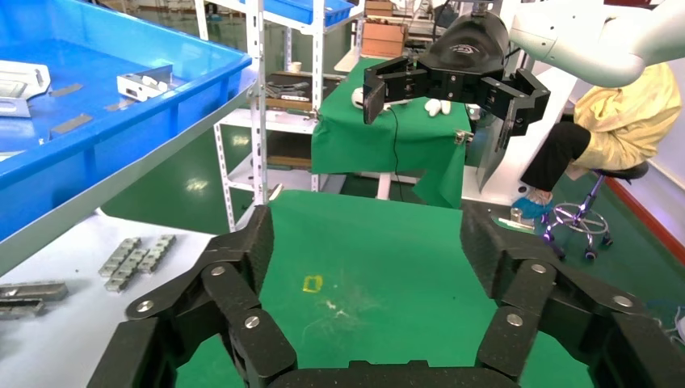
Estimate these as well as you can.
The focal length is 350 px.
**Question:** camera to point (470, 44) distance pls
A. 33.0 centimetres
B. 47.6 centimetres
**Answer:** A.

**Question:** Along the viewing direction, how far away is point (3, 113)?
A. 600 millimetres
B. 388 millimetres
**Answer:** B.

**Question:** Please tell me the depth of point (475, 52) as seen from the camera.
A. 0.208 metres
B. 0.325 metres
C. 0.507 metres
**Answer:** B.

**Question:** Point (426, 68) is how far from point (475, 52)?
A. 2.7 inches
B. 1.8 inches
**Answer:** B.

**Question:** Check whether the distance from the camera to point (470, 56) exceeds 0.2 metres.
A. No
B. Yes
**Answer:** B.

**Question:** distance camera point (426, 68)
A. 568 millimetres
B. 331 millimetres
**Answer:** B.

